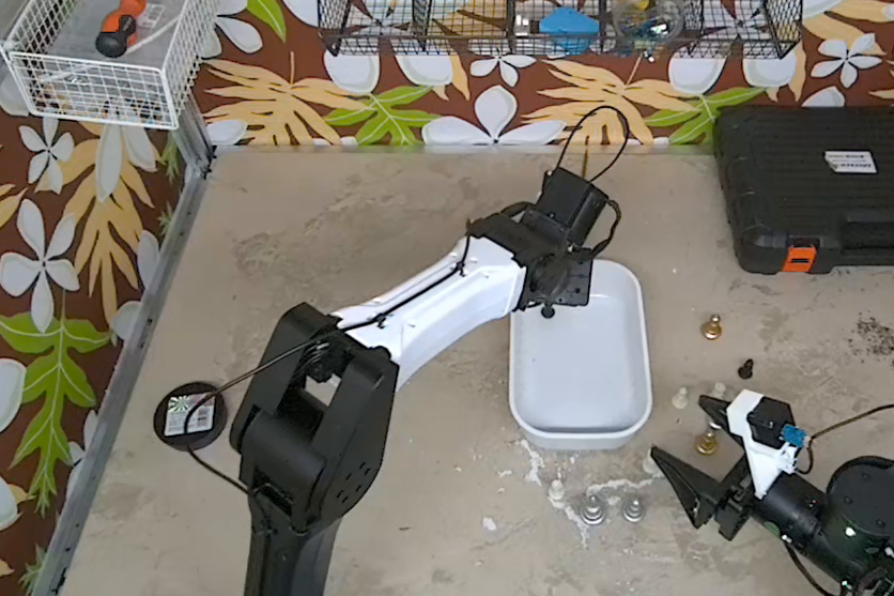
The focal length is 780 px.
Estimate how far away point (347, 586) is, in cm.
83.3
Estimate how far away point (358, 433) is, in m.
0.512
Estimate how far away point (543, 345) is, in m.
1.004
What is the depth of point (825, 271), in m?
1.078
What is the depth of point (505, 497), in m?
0.894
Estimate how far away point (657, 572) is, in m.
0.843
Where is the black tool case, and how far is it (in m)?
(834, 188), 1.107 m
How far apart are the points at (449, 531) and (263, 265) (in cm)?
46.1
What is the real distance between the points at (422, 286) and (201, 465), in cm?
19.6
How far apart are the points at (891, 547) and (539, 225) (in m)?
0.396
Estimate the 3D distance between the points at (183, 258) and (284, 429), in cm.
67.8
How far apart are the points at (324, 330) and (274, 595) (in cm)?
22.0
